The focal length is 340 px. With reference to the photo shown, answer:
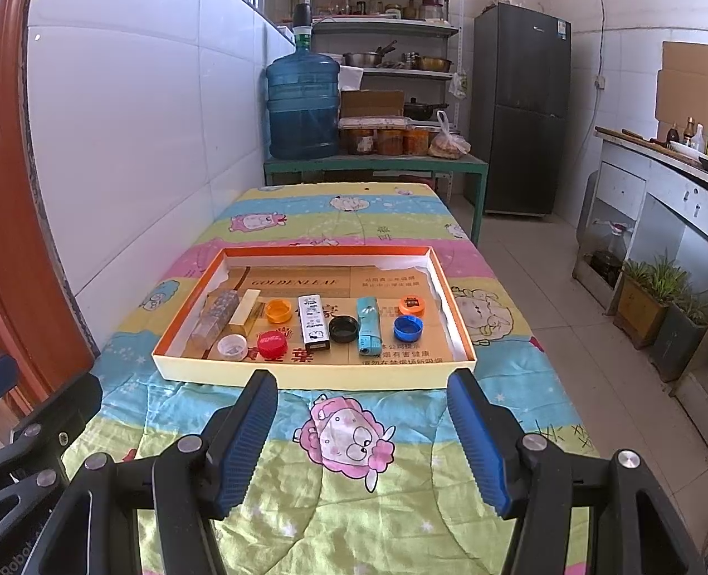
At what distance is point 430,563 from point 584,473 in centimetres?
16.3

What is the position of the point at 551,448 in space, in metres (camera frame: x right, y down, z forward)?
(0.048, 0.040, 0.068)

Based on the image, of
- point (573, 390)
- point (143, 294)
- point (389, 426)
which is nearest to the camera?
point (389, 426)

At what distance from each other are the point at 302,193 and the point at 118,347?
58.5 cm

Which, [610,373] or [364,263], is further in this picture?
[610,373]

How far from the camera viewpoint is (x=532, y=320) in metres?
1.206

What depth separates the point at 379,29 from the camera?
181.1 cm

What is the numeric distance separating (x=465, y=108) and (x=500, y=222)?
0.831 metres

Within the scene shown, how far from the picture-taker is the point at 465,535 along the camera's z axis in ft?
0.575

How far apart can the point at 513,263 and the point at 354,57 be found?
158.1 cm

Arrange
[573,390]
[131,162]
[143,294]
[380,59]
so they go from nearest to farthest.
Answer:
[131,162]
[143,294]
[573,390]
[380,59]

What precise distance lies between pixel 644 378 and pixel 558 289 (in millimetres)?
620

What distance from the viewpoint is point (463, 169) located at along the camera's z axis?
114.3 cm

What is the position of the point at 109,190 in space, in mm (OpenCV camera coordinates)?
(-308, -121, 336)

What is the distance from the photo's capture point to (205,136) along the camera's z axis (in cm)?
62.3

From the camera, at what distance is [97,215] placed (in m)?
0.317

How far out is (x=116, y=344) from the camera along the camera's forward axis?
33.0 cm

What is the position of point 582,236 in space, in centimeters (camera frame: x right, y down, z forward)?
(112.2, -24.9, 139.5)

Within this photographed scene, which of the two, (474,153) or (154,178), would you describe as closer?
(154,178)

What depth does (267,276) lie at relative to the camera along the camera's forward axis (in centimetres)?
46.0

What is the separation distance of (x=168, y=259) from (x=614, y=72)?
2441 millimetres

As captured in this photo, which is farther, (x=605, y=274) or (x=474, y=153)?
(x=474, y=153)

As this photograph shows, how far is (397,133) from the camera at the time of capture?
1.155 m
